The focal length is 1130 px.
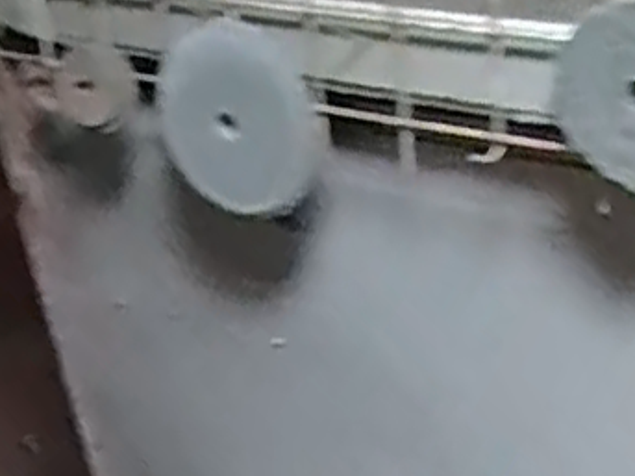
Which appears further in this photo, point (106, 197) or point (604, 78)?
point (106, 197)

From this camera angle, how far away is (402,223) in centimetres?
65.5

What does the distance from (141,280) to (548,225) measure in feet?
1.11

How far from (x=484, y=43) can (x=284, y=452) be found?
413 mm

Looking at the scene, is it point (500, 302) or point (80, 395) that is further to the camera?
point (80, 395)

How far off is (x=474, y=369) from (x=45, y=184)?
335 millimetres

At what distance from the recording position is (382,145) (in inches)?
23.96

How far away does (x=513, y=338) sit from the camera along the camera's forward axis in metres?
0.68

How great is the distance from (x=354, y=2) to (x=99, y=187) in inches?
11.92

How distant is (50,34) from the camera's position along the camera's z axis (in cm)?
72.7

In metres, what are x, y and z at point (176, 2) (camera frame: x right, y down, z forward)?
(-0.081, -0.135, 0.650)

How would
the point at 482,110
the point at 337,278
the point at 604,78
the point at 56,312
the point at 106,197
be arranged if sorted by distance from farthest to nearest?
the point at 56,312
the point at 106,197
the point at 337,278
the point at 482,110
the point at 604,78

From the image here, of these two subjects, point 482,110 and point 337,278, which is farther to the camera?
point 337,278

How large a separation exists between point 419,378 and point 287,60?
253mm

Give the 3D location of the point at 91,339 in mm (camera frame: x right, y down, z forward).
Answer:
(-177, 80, 890)

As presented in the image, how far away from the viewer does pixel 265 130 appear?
0.63 m

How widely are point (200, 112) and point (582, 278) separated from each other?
23.4cm

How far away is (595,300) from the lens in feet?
2.06

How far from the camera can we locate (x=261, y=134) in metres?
0.63

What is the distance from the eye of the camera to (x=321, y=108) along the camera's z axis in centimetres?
60.4

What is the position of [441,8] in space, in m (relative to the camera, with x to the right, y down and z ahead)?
(0.060, -0.112, 0.547)

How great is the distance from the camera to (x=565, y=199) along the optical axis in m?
0.59

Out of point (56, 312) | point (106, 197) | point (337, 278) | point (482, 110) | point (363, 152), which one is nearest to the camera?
point (482, 110)
